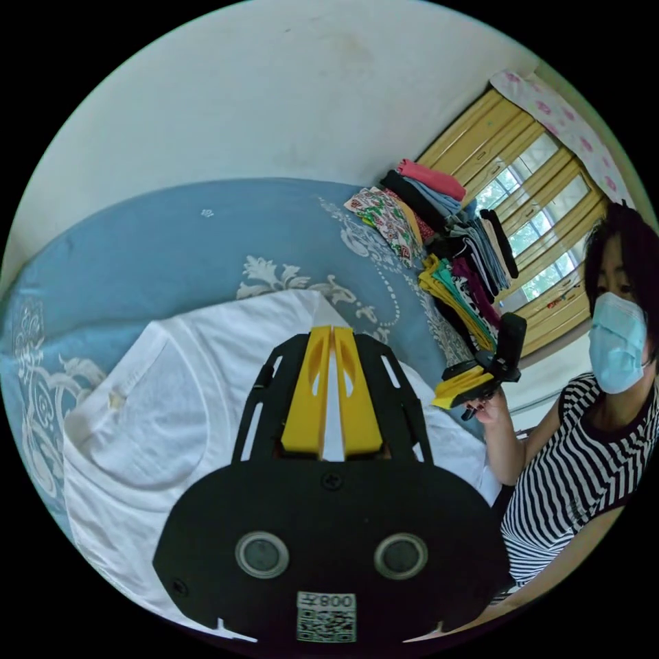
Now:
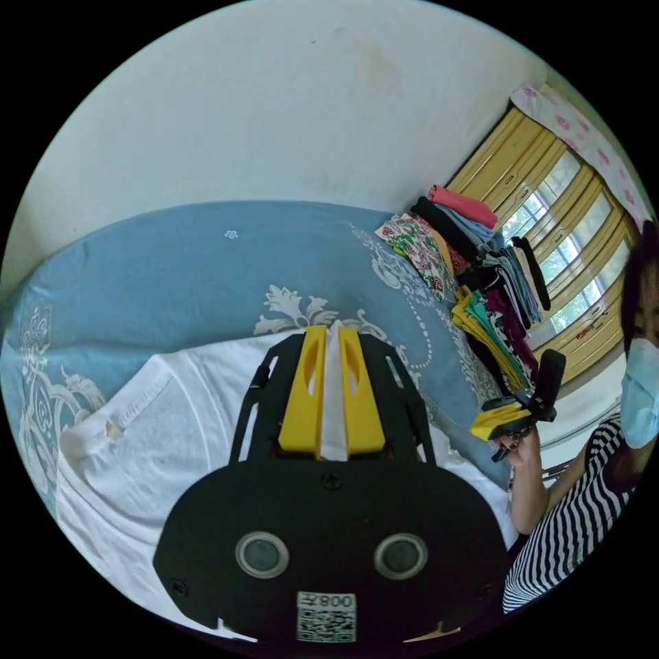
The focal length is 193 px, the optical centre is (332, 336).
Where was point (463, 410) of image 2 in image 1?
[431, 364]
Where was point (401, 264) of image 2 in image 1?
[370, 234]
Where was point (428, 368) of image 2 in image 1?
[396, 326]
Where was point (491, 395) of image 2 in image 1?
[460, 354]
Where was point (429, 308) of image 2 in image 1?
[396, 274]
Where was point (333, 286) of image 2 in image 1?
[305, 255]
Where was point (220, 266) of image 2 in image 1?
[200, 242]
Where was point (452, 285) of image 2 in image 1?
[420, 253]
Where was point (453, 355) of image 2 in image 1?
[421, 316]
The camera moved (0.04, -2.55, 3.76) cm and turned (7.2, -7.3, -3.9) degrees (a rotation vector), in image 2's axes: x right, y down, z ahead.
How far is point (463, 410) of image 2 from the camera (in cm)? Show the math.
Match in image 1: (431, 364)
Lens distortion: too large to triangulate
Depth: about 36.3 cm
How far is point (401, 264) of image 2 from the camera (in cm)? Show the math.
Match in image 1: (370, 234)
Lens distortion: too large to triangulate
Depth: about 59.4 cm
